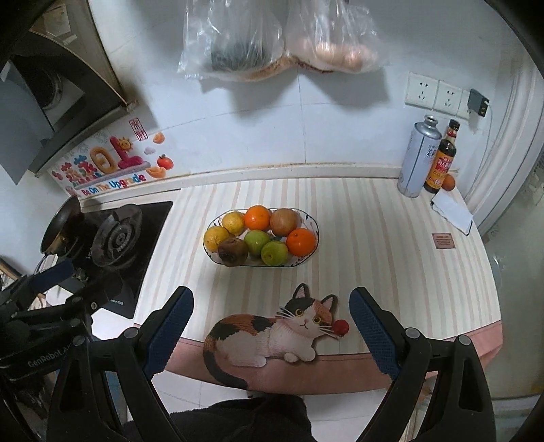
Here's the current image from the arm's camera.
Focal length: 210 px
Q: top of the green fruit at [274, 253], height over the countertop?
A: Measured up from the countertop, the highest point of the green fruit at [274, 253] is at 65 millimetres.
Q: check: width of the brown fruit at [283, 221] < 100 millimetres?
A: yes
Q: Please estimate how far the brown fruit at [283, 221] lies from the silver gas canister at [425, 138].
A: The 3D distance between the brown fruit at [283, 221] and the silver gas canister at [425, 138] comes to 402 millimetres.
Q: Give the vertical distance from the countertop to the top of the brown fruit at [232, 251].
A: The top of the brown fruit at [232, 251] is 79 millimetres above the countertop.
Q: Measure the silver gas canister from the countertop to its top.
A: The silver gas canister stands 225 millimetres high.
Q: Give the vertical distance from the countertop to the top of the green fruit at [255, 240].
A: Measured up from the countertop, the highest point of the green fruit at [255, 240] is at 56 millimetres.
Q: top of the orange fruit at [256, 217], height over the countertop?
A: The top of the orange fruit at [256, 217] is 63 millimetres above the countertop.
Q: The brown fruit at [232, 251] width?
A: Measured across, the brown fruit at [232, 251] comes to 62 millimetres.
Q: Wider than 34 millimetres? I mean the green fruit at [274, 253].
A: yes
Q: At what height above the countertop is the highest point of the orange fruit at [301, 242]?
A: The top of the orange fruit at [301, 242] is 59 millimetres above the countertop.
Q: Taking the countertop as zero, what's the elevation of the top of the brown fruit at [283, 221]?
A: Measured up from the countertop, the highest point of the brown fruit at [283, 221] is at 67 millimetres.
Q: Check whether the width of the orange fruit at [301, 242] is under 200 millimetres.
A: yes
